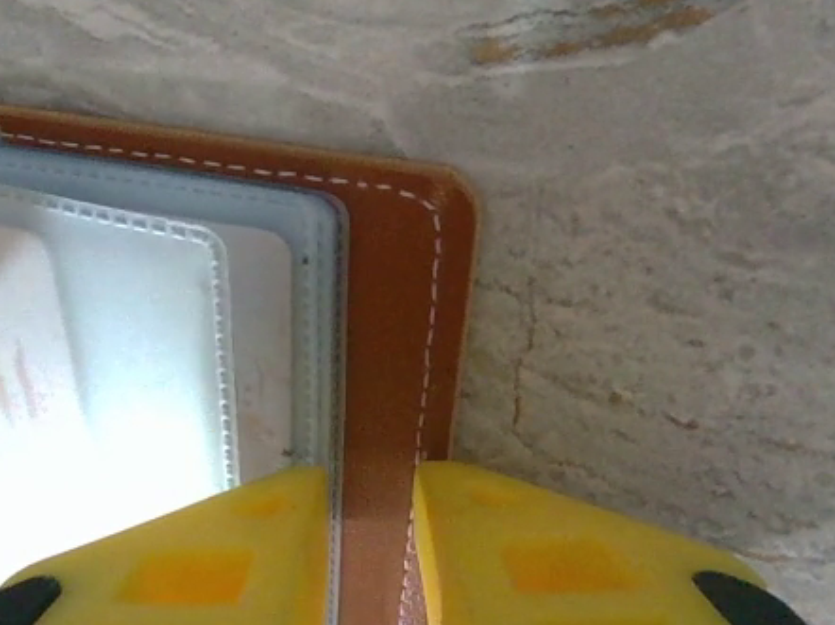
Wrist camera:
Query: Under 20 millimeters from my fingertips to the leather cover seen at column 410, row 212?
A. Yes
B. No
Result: B
